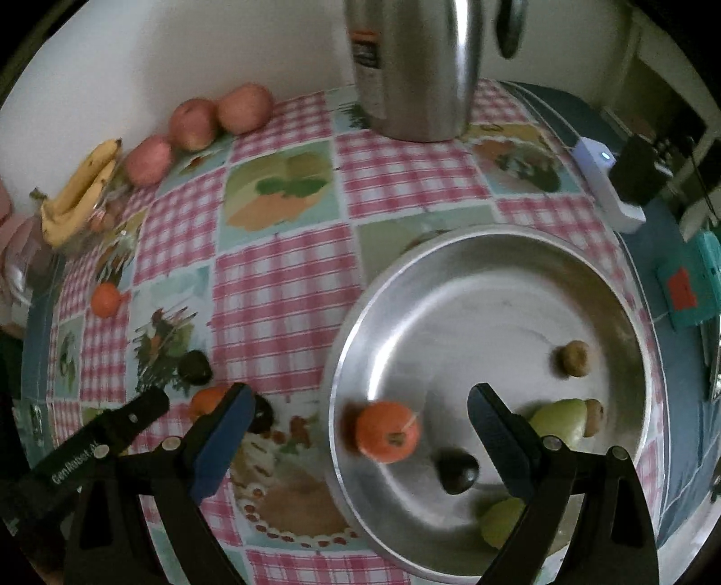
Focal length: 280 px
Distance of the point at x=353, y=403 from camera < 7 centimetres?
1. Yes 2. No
2
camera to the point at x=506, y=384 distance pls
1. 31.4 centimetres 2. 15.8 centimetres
2
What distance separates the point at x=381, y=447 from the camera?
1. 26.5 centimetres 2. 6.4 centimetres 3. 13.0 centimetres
3
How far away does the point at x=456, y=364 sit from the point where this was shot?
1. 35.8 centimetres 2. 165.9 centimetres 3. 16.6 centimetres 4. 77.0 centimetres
3
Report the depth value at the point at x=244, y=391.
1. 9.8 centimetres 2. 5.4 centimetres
1
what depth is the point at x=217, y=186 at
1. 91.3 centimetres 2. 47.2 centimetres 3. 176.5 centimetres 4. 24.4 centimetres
4
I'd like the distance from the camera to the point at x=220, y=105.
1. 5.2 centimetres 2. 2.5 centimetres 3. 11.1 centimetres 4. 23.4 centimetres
4
